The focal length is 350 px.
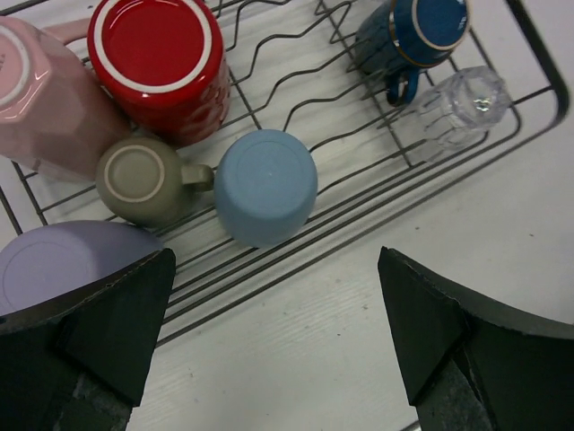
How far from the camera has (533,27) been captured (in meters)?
0.245

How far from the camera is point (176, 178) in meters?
0.245

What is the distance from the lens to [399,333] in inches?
4.85

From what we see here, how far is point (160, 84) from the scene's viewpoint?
21.4cm

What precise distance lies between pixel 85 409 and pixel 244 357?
234 mm

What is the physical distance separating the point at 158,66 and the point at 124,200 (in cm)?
9.0

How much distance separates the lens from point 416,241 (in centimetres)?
34.0

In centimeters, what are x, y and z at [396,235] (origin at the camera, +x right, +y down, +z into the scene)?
(10.1, 1.7, 33.8)

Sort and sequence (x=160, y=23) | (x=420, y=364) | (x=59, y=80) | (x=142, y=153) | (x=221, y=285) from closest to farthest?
(x=420, y=364) → (x=59, y=80) → (x=160, y=23) → (x=142, y=153) → (x=221, y=285)

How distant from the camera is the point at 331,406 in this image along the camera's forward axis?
31.4cm

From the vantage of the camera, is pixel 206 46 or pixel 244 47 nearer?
pixel 206 46

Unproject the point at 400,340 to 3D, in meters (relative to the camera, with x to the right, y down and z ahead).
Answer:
(0.038, 0.043, 0.122)

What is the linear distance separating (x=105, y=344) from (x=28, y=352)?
2.9 centimetres

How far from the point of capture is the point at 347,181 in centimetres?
33.5

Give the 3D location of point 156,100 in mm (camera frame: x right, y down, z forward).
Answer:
(-84, -73, 214)

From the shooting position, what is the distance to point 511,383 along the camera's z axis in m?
0.065

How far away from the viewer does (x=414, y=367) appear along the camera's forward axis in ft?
0.359

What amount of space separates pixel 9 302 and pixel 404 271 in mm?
187

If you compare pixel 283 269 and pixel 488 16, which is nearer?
pixel 283 269

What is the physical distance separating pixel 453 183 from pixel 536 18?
0.215m

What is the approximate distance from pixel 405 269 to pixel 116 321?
9.3cm

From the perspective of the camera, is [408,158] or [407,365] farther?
[408,158]

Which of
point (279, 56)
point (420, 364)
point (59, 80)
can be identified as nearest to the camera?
point (420, 364)
